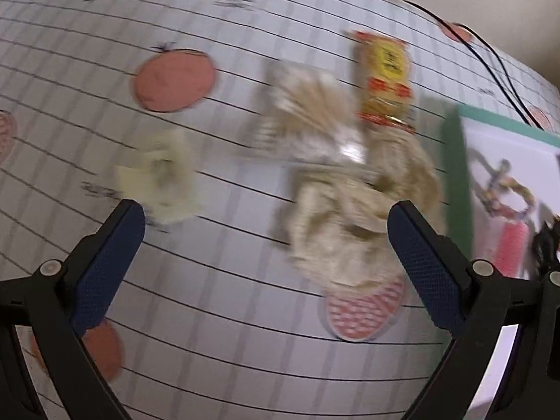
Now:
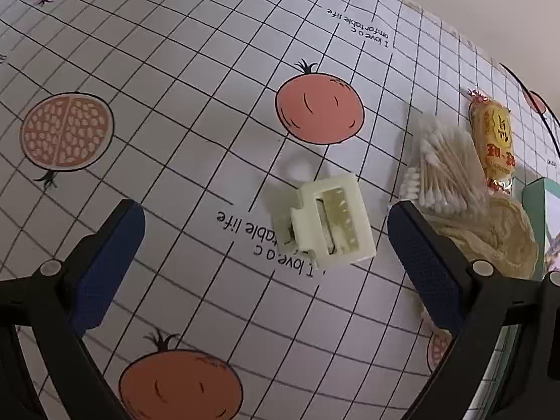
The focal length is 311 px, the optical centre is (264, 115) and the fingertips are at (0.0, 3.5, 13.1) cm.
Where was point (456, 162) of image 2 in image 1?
[314, 102]
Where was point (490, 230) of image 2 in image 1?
[375, 170]
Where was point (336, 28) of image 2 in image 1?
[198, 6]
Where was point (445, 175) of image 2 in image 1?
[302, 118]
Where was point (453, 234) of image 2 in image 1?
[322, 179]
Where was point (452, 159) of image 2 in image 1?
[310, 100]
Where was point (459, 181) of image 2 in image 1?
[320, 122]
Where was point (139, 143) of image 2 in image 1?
[32, 139]
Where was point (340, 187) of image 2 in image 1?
[164, 142]
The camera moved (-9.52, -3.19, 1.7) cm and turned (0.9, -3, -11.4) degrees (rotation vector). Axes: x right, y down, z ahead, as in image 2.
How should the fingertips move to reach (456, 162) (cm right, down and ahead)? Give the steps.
Match in image 1: (314, 102)
Lens distortion: too large to triangulate
Estimated depth ≈ 19.6 cm
Right of the camera ≈ 14.2 cm
Down from the camera ≈ 3.4 cm
Offset = (right, down, depth) - fingertips = (14.2, 3.4, 19.6) - (0.0, 3.5, 13.1) = (14.2, -0.1, 6.5) cm
If I closed now, would that point be between the fingertips? no
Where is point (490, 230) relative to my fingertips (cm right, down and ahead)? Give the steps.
Match in image 1: (375, 170)
Lens distortion: too large to triangulate
Estimated depth ≈ 18.0 cm
Right of the camera ≈ 17.4 cm
Down from the camera ≈ 8.8 cm
Offset = (right, down, depth) - fingertips = (17.4, 8.8, 18.0) - (0.0, 3.5, 13.1) = (17.4, 5.3, 4.9) cm
If I closed now, would that point be between the fingertips? no
